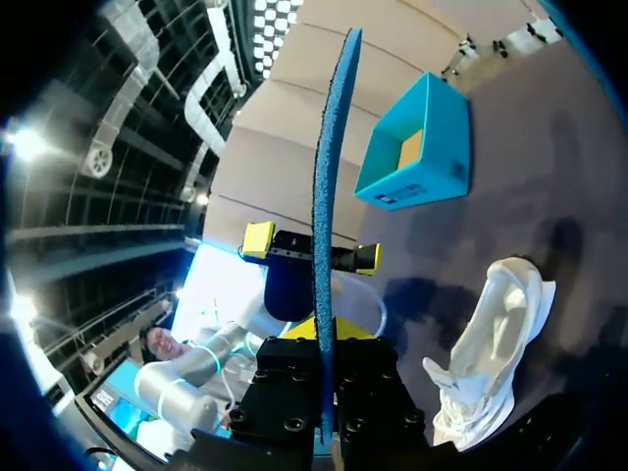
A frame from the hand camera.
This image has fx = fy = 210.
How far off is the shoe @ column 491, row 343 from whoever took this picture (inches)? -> 7.3 in
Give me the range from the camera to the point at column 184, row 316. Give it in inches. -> 55.3 in
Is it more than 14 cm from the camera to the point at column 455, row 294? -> yes
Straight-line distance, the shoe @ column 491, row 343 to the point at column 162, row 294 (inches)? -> 283.4 in
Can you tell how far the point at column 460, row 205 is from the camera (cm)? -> 37.1 cm
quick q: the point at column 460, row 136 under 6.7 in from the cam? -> no
